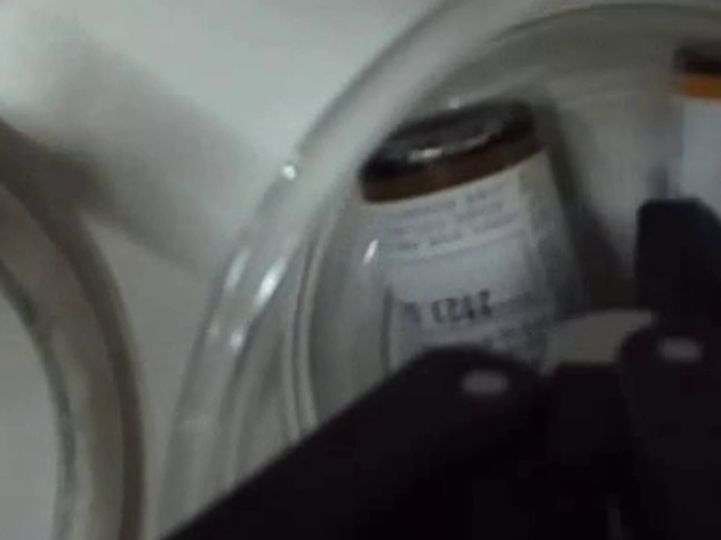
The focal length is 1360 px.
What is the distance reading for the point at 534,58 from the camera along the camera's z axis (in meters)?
0.18

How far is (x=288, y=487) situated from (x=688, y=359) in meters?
0.04

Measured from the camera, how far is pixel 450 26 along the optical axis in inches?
7.14

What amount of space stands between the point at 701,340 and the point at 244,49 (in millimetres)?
82

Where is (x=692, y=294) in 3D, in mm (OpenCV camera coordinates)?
(35, 3, 140)

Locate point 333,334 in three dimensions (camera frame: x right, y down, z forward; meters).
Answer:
(-0.003, 0.009, 0.187)

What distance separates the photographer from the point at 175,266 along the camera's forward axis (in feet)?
0.62

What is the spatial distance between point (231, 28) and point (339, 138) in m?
0.02

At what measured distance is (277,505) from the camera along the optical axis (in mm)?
107

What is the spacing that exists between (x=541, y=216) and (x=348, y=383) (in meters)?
0.04

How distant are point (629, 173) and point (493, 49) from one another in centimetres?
2.5

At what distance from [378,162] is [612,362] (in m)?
0.05

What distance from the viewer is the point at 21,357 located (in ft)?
0.62

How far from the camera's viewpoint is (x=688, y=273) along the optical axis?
0.14 m

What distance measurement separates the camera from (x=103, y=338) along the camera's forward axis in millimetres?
188

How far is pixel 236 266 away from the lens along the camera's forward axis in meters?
0.19

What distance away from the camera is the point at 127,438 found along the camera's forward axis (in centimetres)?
19.4

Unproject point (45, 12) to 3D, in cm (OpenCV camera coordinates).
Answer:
(-4.0, -3.4, 18.1)
